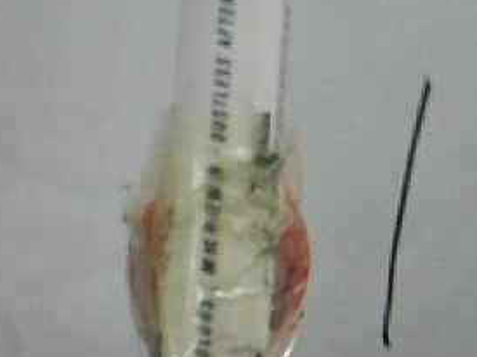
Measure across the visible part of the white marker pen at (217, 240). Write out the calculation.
Physical size ≈ 2.5 cm
Opposite edges: (129, 242), (308, 239)
Apparent size = √((308 - 129)² + (242 - 239)²) = 179 px
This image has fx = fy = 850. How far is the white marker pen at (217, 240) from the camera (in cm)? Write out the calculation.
Depth = focal length × physical size / apparent size = 850 × 2.5 / 179 = 11.9 cm
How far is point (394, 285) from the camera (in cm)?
23.4
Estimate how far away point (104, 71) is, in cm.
15.7
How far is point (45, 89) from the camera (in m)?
0.151
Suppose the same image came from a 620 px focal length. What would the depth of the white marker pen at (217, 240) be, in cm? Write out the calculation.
Depth = focal length × physical size / apparent size = 620 × 2.5 / 179 = 8.7 cm
